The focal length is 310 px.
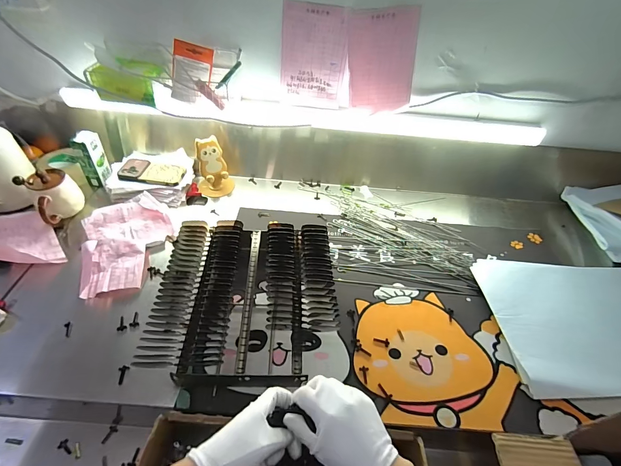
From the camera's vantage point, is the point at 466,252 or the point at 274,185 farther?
the point at 274,185

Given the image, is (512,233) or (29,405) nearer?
(29,405)

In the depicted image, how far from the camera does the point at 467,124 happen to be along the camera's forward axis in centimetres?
79.6

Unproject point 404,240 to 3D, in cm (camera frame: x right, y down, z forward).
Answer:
(22.8, 1.8, 74.8)

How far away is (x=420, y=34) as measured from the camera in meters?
0.641

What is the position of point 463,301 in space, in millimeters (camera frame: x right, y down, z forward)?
(320, 143, 644)

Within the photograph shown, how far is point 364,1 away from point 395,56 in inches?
4.77

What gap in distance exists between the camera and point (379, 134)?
0.833m

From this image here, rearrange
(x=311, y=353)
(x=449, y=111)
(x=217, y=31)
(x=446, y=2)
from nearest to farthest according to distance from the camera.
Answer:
(x=311, y=353) → (x=446, y=2) → (x=217, y=31) → (x=449, y=111)

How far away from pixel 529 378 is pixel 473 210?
1.490 feet

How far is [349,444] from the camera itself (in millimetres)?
322

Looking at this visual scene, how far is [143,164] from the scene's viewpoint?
2.672ft

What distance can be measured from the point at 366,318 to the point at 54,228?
734mm

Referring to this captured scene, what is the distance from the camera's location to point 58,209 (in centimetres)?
71.4

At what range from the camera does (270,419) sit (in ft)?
1.132

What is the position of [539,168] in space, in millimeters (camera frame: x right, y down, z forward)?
(724, -204, 976)

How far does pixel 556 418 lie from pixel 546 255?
0.407 m

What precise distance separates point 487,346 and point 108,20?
1032 mm

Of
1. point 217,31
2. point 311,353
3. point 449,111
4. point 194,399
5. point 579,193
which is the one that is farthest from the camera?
point 579,193

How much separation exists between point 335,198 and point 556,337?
56.0 cm

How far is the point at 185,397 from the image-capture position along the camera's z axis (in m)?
0.489

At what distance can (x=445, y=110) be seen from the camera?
74.1cm

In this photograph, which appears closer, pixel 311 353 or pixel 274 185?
pixel 311 353
